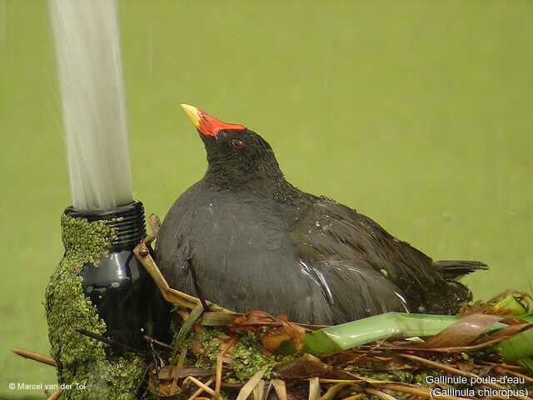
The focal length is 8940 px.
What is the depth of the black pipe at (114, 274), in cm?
576.9
